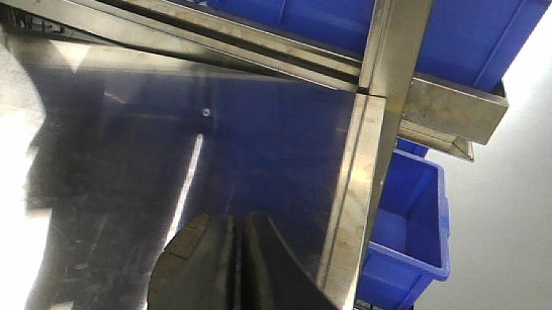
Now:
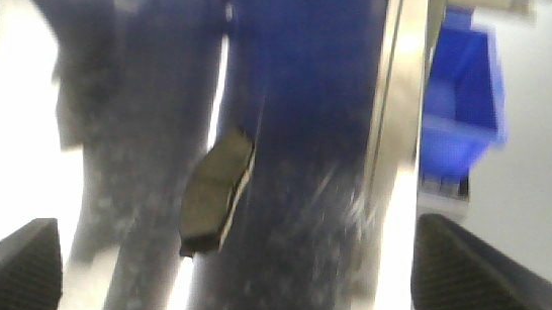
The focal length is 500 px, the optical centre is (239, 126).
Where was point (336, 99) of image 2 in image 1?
[297, 200]
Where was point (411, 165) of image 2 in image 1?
[358, 266]
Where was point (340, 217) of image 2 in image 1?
hidden
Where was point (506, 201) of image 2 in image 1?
out of view
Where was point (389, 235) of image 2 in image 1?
out of view
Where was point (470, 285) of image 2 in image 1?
on the gripper
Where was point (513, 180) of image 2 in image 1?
out of view
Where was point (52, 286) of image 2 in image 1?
on the gripper
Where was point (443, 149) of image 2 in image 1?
[390, 273]
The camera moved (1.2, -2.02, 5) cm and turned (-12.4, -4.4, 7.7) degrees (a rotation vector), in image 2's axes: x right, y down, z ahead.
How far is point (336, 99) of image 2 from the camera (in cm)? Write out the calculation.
Match in image 1: (297, 200)
Lens distortion: small
With the camera's turn undone = (297, 200) rotated by (12.4, 4.4, -7.7) degrees = (338, 81)
Parallax in y = 81 - 99 = -18 px
Pixels from centre = 81 - 126 = -45 px
Depth = (focal length * move down - pixels from centre * move ahead) / parallax = (500 * (-2.02) - (-45) * 5) / (-18) = (-1010 - (-225)) / (-18) = -785 / (-18) = 43.6 cm
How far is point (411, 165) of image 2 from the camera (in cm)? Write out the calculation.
Match in image 1: (358, 266)
Lens distortion: small
With the camera's turn undone = (358, 266) rotated by (12.4, 4.4, -7.7) degrees = (405, 137)
Parallax in y = 137 - 165 = -28 px
Pixels from centre = 137 - 126 = 11 px
Depth = (focal length * move down - pixels from centre * move ahead) / parallax = (500 * (-2.02) - 11 * 5) / (-28) = (-1010 - 55) / (-28) = -1065 / (-28) = 38.0 cm
